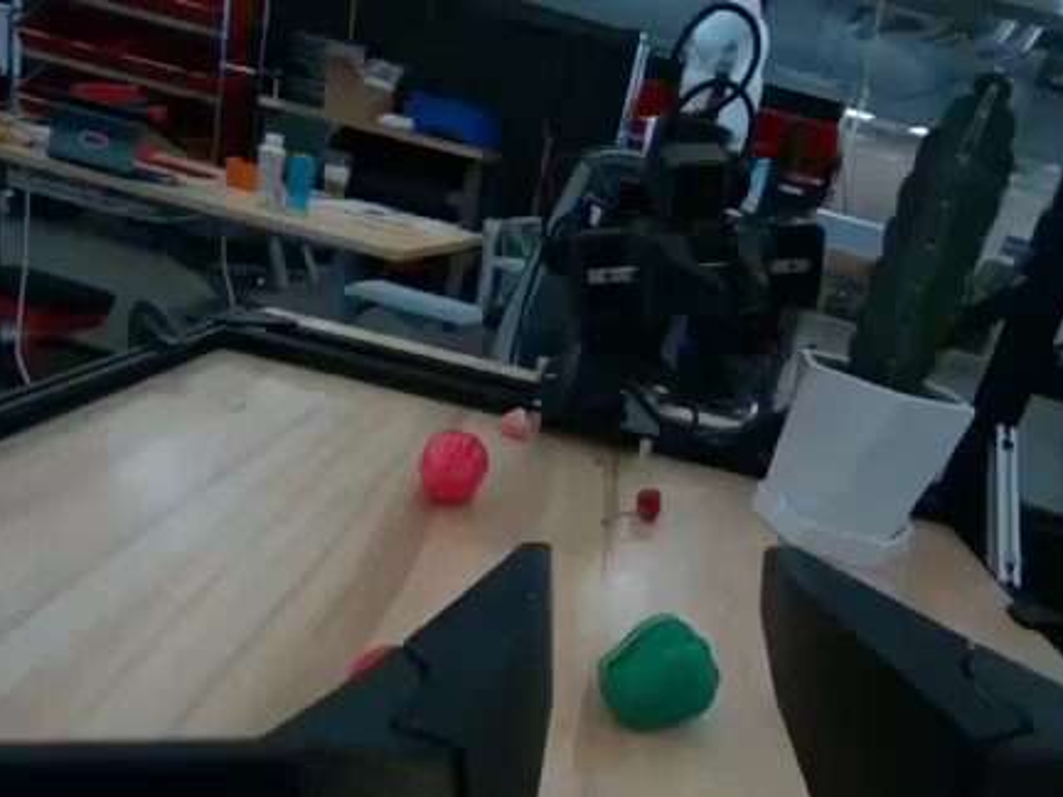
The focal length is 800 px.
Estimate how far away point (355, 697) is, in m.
0.065
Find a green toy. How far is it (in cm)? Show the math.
Location: (660, 667)
Opposite edges: (616, 719), (702, 639)
Apparent span = √((702 − 616)² + (719 − 639)²) = 117 px
Actual span ≈ 5.7 cm
Distance from the camera = focal length × actual span ÷ apparent span = 800 × 5.7 ÷ 117 = 39.0 cm
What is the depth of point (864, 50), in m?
4.666
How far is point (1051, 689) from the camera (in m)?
0.067
